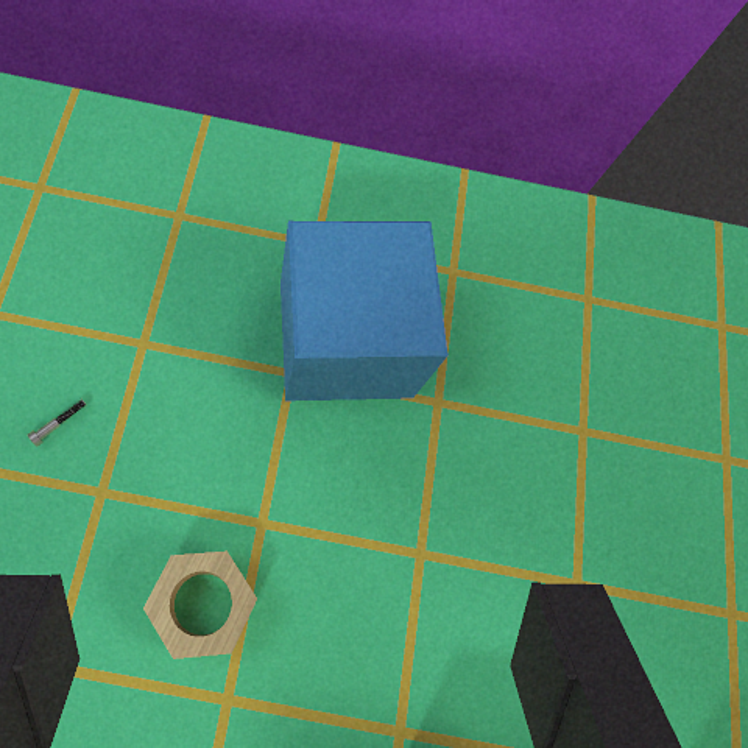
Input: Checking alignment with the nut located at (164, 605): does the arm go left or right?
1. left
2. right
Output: 1
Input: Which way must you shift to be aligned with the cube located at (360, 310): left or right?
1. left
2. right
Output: 2
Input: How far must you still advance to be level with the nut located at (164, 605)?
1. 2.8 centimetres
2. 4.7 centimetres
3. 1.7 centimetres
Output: 2
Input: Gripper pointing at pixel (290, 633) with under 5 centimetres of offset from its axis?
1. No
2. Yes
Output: 1
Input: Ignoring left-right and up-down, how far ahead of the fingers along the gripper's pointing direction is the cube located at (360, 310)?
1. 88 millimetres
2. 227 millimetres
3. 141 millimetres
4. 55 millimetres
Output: 1
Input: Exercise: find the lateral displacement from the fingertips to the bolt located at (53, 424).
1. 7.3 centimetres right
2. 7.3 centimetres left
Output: 2
